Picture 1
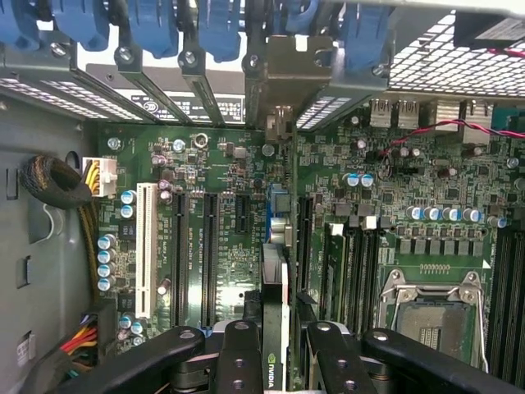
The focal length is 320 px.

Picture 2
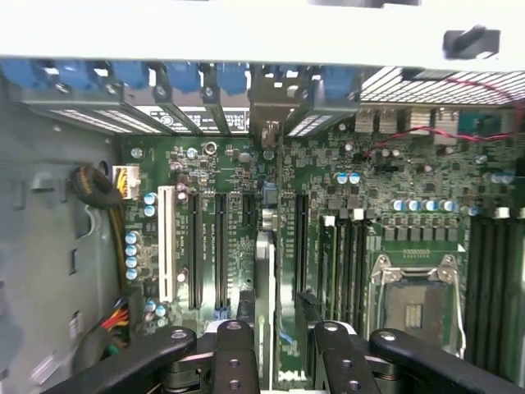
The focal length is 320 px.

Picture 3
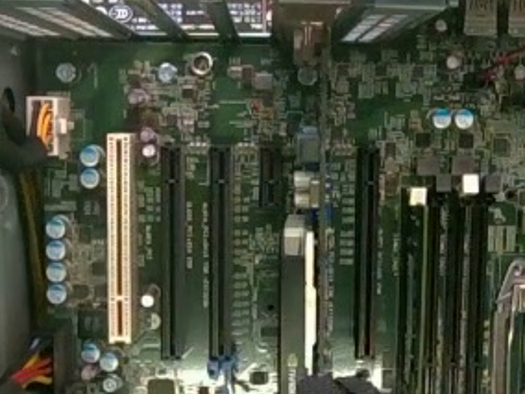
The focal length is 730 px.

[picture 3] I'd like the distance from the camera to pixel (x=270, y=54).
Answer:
Looks like 0.303 m.
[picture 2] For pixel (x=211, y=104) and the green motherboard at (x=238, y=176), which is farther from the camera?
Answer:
The green motherboard at (x=238, y=176) sits farther back.
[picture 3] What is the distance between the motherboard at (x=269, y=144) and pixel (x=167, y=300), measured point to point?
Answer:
roughly 0.078 m
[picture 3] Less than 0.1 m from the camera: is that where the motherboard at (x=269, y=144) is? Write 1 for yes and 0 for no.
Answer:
0
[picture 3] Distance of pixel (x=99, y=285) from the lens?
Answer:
About 0.312 m from the camera.
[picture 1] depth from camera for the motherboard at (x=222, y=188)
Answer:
0.214 m.
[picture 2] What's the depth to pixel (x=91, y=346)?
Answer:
That's 0.192 m.
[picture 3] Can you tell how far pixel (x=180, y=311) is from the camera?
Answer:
It's about 0.312 m away.
